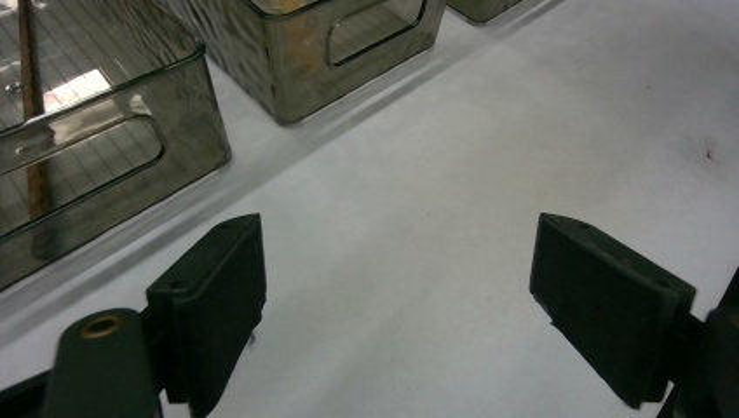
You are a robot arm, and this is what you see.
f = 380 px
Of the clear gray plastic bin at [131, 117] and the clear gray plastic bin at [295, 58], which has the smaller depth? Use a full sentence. Between the clear gray plastic bin at [131, 117] and the clear gray plastic bin at [295, 58], the one more in the foreground is the clear gray plastic bin at [131, 117].
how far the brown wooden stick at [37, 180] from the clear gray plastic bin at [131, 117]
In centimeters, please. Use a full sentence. The brown wooden stick at [37, 180] and the clear gray plastic bin at [131, 117] are 8.7 cm apart.
